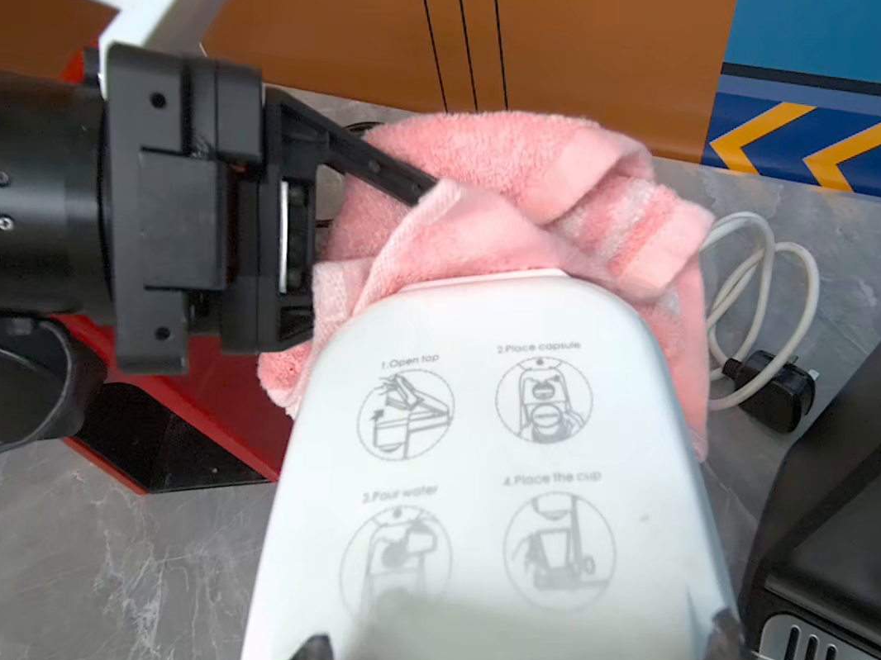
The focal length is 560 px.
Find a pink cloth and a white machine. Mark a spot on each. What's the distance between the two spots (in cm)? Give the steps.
Pink cloth: at (548, 193), depth ≈ 18.1 cm
White machine: at (503, 565), depth ≈ 10.2 cm
Difference in the image plane ≈ 8.5 cm
Depth difference = 18.1 - 10.2 = 7.9 cm
Total distance = sqrt(difference in the image plane^2 + depth difference^2) = sqrt(8.5^2 + 7.9^2) = 11.6 cm
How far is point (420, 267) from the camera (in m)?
0.155
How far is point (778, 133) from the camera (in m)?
0.507
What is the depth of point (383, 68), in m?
0.606
